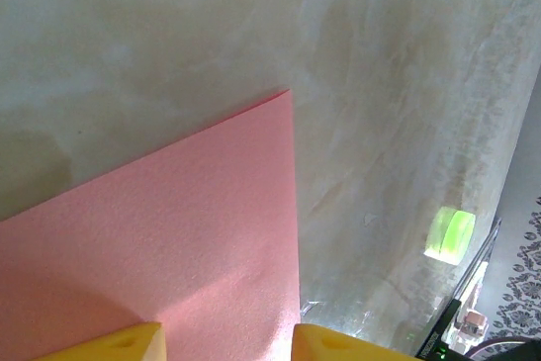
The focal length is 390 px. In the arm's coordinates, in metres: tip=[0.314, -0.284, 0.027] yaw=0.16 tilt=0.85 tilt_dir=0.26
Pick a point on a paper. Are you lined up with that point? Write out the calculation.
Paper: pixel (179, 238)
Spot straight below the gripper: (190, 318)
Error right in the picture ≈ -0.002 m
Error up in the picture ≈ 0.025 m
Picture right, in the arm's axes = (cos(yaw), sin(yaw)) = (cos(0.16), sin(0.16)) = (0.987, 0.159)
Picture up, in the arm's axes = (-sin(yaw), cos(yaw)) = (-0.159, 0.987)
Move = error right × picture right + error up × picture up = -0.002 × (0.987, 0.159) + 0.025 × (-0.159, 0.987) = (-0.006, 0.024) m
Target = tip + move = (0.314, -0.284) + (-0.006, 0.024) = (0.308, -0.260) m
Length of the move = √((-0.006)² + 0.024²) = 0.025 m
Lined up (within 0.02 m)? 0.025 ≥ 0.02, so no
